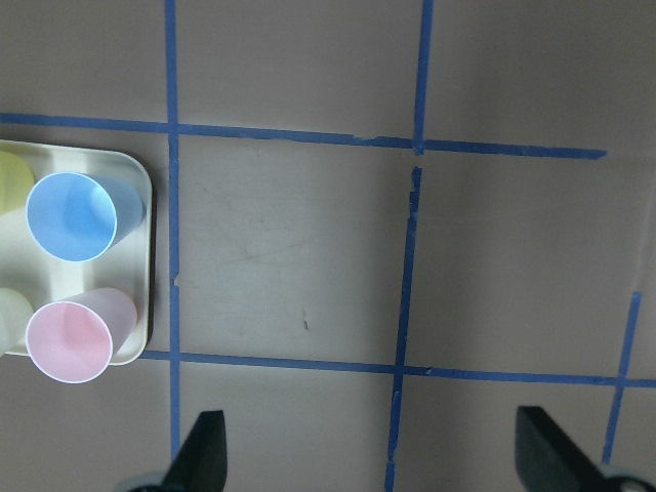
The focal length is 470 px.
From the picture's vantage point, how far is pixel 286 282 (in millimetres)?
492

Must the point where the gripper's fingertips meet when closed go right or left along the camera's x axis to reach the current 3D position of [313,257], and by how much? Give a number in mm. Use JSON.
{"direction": "left", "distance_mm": 32}

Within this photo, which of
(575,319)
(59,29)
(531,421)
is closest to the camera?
(531,421)

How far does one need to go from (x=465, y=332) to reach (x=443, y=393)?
73mm

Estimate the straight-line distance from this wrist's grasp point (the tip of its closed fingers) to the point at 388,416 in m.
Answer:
0.389

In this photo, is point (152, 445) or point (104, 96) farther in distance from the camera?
point (152, 445)

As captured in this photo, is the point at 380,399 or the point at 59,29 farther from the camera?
the point at 380,399

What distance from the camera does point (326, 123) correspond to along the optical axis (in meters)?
0.459

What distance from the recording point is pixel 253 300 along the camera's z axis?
1.627 ft

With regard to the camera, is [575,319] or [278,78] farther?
[575,319]

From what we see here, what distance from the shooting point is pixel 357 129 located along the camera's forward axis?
0.460 metres

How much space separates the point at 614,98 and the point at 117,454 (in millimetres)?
643

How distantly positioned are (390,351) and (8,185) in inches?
15.79

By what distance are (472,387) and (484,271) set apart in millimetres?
132

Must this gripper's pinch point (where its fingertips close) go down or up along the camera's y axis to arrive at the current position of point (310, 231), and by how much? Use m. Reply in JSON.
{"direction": "up", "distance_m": 0.073}

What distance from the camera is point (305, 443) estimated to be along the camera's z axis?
0.530 m

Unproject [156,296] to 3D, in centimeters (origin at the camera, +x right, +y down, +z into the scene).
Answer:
(-18.4, 5.4, 49.4)

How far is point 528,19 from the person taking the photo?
0.440m

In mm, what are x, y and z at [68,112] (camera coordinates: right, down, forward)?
(-255, -128, 455)

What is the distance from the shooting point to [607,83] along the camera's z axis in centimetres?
45.2

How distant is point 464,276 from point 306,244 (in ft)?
0.547

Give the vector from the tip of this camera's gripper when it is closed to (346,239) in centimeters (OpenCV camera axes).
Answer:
(0.3, -6.4, 32.3)

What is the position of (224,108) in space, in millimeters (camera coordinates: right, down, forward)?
(-103, -132, 456)

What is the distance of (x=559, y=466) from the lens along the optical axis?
11.7 cm

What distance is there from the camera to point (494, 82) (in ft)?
1.482

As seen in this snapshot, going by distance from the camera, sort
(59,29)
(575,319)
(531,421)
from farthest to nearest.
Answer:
(575,319), (59,29), (531,421)

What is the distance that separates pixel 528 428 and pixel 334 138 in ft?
1.201
